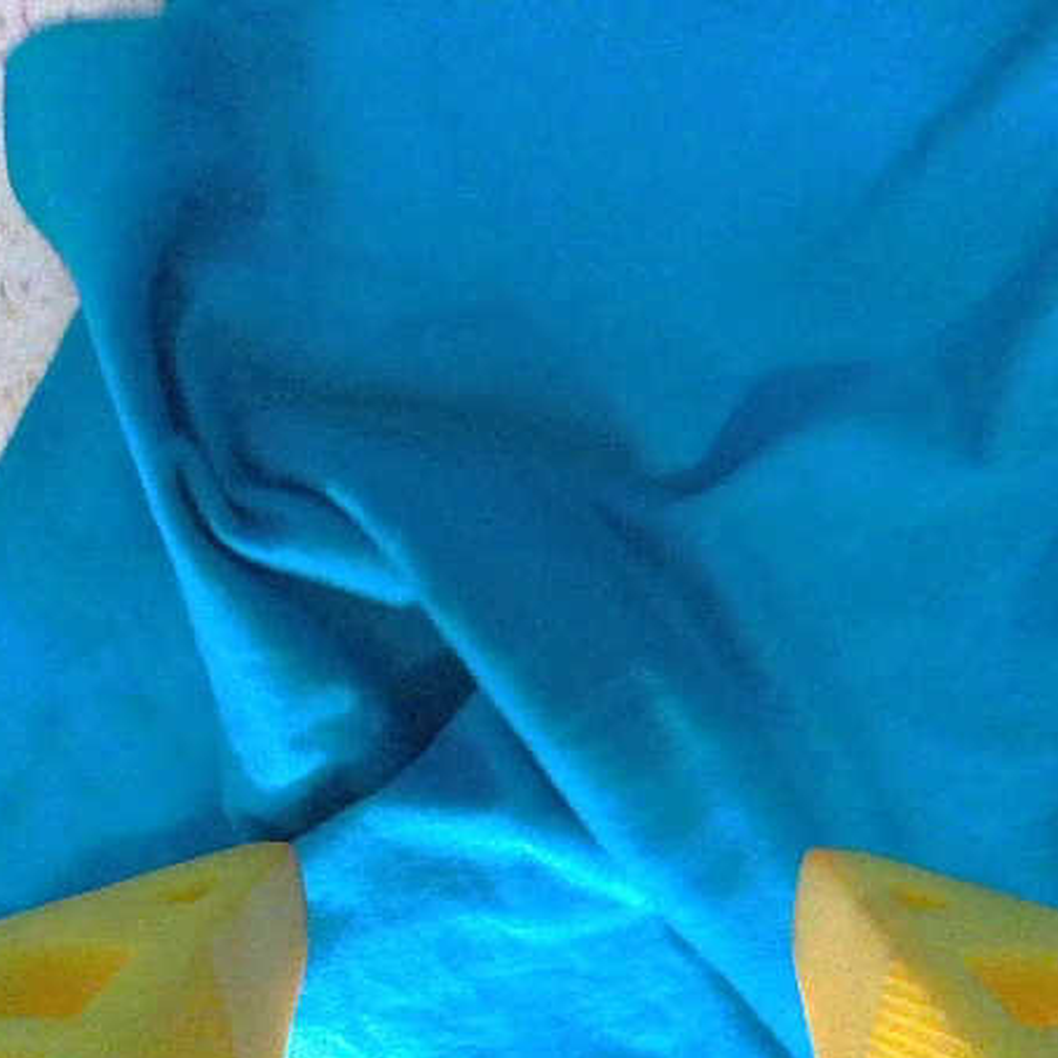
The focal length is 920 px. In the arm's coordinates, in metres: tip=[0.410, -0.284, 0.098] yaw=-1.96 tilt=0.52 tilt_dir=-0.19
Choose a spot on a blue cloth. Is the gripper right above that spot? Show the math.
Blue cloth: pixel (613, 456)
Going straight down, the gripper lands at: (594, 760)
Offset right in the picture ≈ 0.004 m
Offset up in the picture ≈ 0.057 m
Picture right, in the arm's axes = (cos(yaw), sin(yaw)) = (cos(-1.96), sin(-1.96)) = (-0.379, -0.925)
Picture up, in the arm's axes = (-sin(yaw), cos(yaw)) = (0.925, -0.379)
Move = offset right · picture right + offset up · picture up = 0.004 · (-0.379, -0.925) + 0.057 · (0.925, -0.379) = (0.051, -0.025) m
Goal = tip + move = (0.410, -0.284) + (0.051, -0.025) = (0.461, -0.309) m
Distance to move = √(0.051² + (-0.025)²) = 0.057 m
Lined up (within 0.02 m)? 0.057 ≥ 0.02, so no
